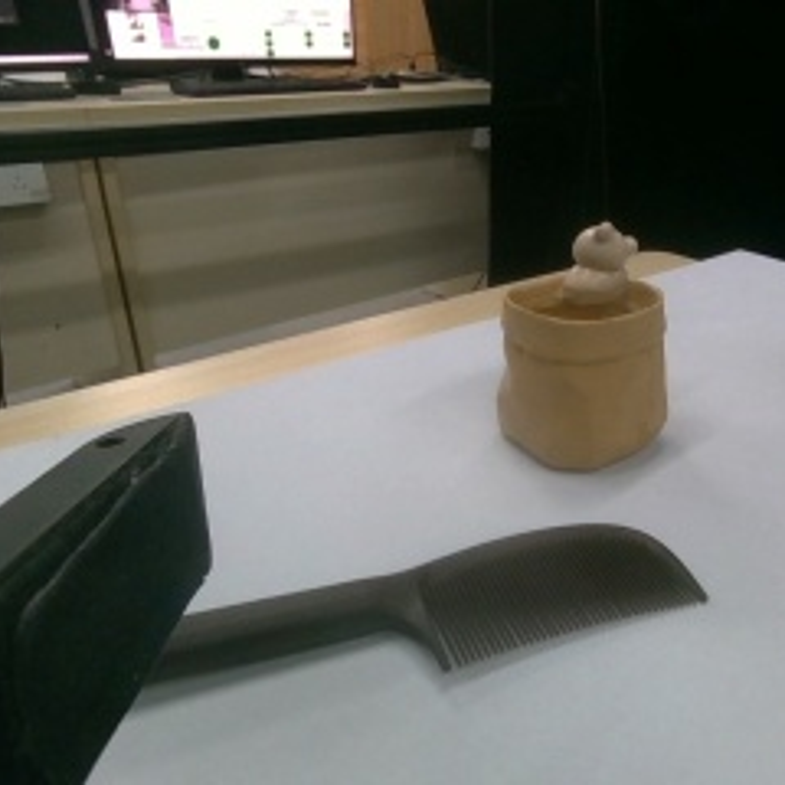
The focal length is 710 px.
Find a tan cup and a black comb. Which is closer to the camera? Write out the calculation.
Tan cup: pixel (583, 387), depth ≈ 31.4 cm
Black comb: pixel (541, 583), depth ≈ 26.1 cm
Depths: 26.1 < 31.4
Closer: black comb
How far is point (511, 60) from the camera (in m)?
1.321
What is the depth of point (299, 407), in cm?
39.4
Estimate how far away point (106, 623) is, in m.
0.069
